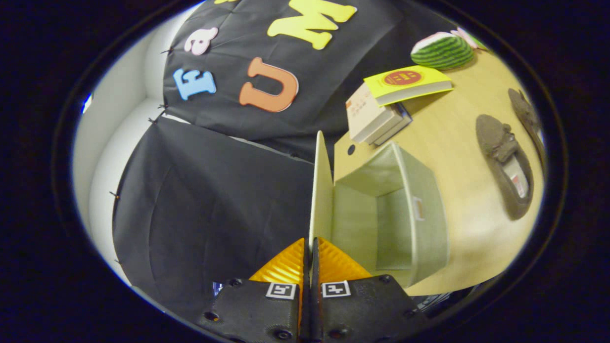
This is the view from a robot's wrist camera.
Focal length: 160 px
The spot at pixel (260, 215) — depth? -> 87.0 cm
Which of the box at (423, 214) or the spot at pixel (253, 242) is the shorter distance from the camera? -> the box at (423, 214)
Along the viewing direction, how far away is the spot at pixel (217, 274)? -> 58.6 cm
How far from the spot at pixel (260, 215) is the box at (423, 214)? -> 84.3 cm
